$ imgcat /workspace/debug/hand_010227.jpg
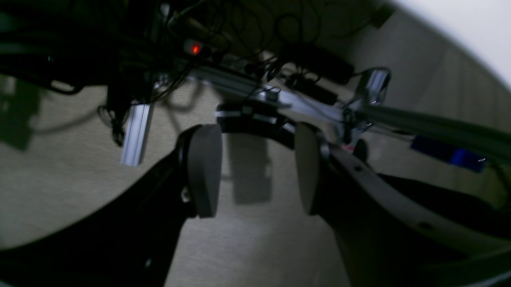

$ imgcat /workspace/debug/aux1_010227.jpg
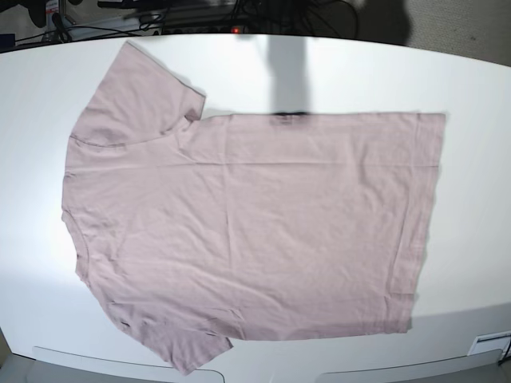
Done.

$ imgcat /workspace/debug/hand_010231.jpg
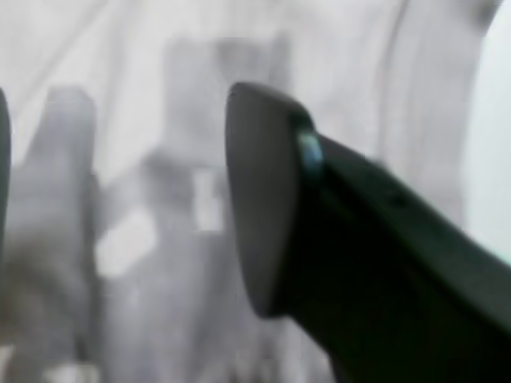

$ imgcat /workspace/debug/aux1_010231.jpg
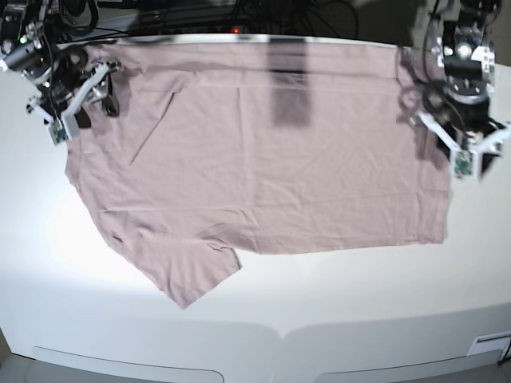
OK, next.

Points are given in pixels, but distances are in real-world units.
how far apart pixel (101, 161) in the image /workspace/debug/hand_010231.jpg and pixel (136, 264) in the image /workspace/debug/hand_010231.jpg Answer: About 3.5 cm.
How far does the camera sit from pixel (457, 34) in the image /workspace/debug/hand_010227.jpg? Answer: About 13.2 cm.
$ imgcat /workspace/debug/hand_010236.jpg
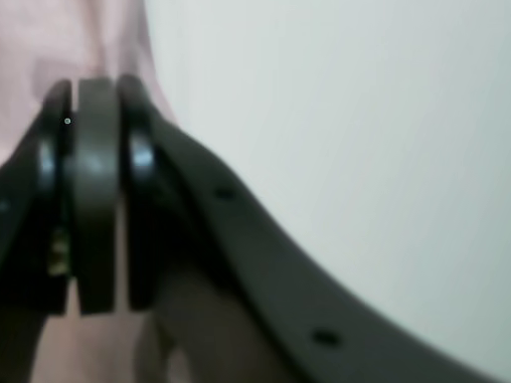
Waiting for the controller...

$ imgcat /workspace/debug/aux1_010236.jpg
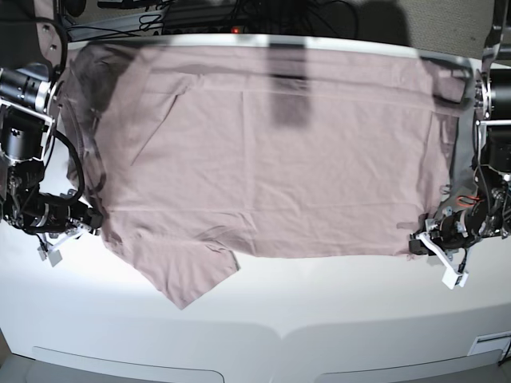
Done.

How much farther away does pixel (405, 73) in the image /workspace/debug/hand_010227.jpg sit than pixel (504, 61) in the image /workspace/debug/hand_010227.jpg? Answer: About 33.3 cm.
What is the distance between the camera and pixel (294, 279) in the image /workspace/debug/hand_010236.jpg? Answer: About 7.0 cm.
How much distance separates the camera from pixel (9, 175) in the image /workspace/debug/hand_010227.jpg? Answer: About 41.1 cm.
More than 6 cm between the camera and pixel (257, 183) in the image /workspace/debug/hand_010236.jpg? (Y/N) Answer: Y.
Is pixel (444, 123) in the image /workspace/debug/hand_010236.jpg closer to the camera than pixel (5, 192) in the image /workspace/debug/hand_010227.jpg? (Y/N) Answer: Y.
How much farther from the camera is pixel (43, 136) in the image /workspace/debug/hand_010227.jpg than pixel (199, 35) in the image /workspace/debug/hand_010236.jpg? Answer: 26.8 cm.
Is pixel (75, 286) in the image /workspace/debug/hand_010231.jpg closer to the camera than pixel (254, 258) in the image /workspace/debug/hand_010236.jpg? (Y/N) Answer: N.
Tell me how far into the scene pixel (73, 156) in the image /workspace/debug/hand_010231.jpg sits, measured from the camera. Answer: About 16.9 cm.
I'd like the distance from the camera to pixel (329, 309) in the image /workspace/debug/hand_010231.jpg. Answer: About 9.0 cm.
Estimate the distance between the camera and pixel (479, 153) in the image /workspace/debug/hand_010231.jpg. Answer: About 20.7 cm.
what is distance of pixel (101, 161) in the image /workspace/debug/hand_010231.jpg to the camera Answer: About 17.1 cm.
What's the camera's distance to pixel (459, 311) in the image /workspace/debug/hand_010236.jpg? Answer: About 13.7 cm.
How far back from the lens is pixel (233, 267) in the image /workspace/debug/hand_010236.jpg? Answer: About 7.0 cm.
